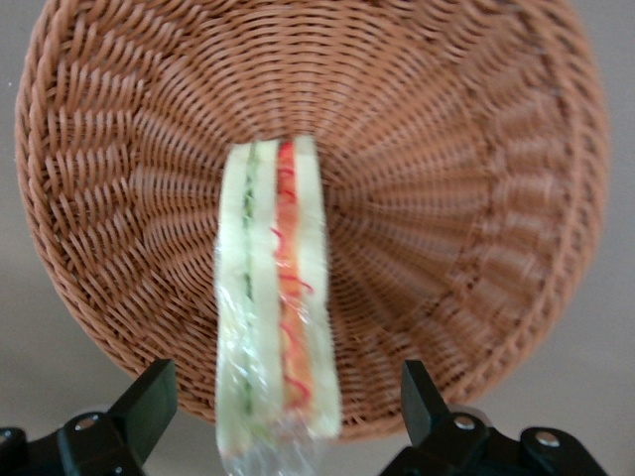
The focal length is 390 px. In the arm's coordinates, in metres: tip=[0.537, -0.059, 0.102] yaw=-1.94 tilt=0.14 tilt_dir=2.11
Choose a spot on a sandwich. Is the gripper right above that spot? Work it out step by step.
Sandwich: at (273, 336)
Spot straight below the gripper: (291, 366)
Error right in the picture ≈ -0.007 m
Error up in the picture ≈ 0.015 m
Picture right, in the arm's axes = (cos(yaw), sin(yaw)) = (cos(-1.94), sin(-1.94)) = (-0.361, -0.933)
Picture up, in the arm's axes = (-sin(yaw), cos(yaw)) = (0.933, -0.361)
Move = error right × picture right + error up × picture up = -0.007 × (-0.361, -0.933) + 0.015 × (0.933, -0.361) = (0.017, 0.001) m
New position = tip + move = (0.537, -0.059) + (0.017, 0.001) = (0.554, -0.058) m
Distance to move = √(0.017² + 0.001²) = 0.017 m
Lined up (within 0.02 m)? 0.017 < 0.02, so yes
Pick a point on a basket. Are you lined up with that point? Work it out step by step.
Basket: at (466, 198)
Spot straight below the gripper: (291, 366)
Error right in the picture ≈ 0.093 m
Error up in the picture ≈ 0.057 m
Picture right, in the arm's axes = (cos(yaw), sin(yaw)) = (cos(-1.94), sin(-1.94)) = (-0.361, -0.933)
Picture up, in the arm's axes = (-sin(yaw), cos(yaw)) = (0.933, -0.361)
Move = error right × picture right + error up × picture up = 0.093 × (-0.361, -0.933) + 0.057 × (0.933, -0.361) = (0.020, -0.107) m
New position = tip + move = (0.537, -0.059) + (0.020, -0.107) = (0.557, -0.166) m
Distance to move = √(0.020² + (-0.107)²) = 0.109 m
Lined up (within 0.02 m)? 0.109 ≥ 0.02, so no
